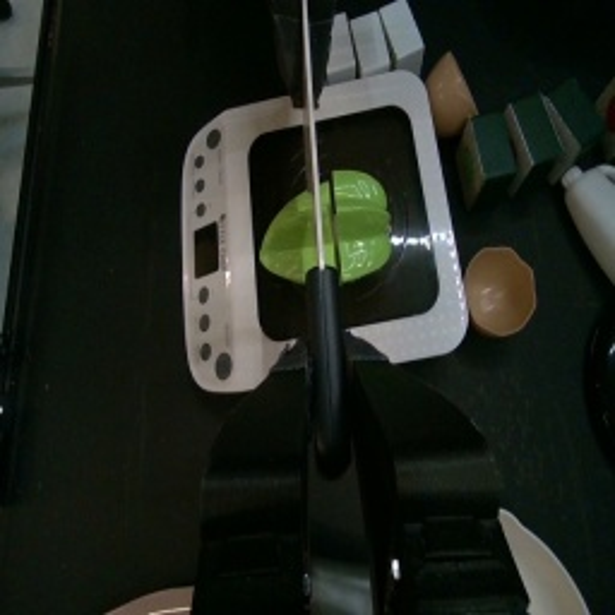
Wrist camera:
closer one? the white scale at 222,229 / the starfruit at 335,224 starfruit
